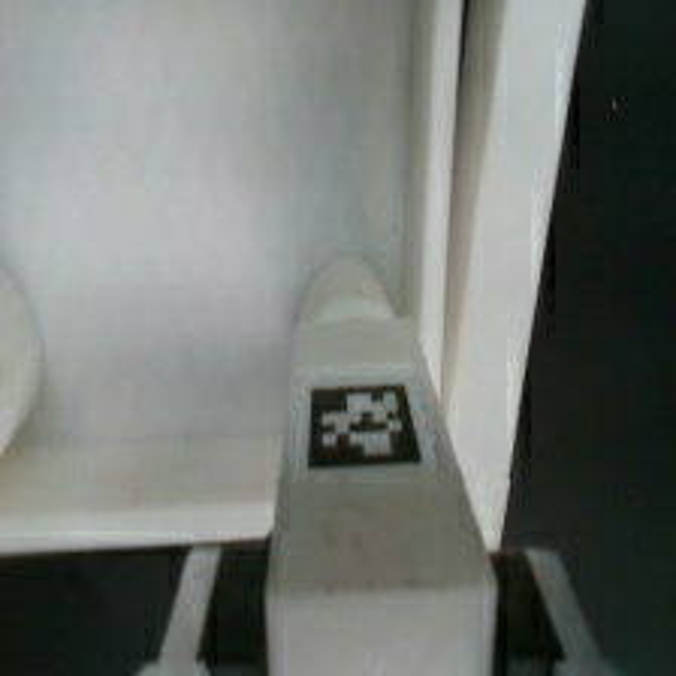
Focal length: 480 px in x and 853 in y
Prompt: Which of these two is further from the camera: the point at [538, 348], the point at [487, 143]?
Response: The point at [538, 348]

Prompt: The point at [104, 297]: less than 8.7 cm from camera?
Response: No

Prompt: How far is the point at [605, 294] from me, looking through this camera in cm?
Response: 16.6 cm

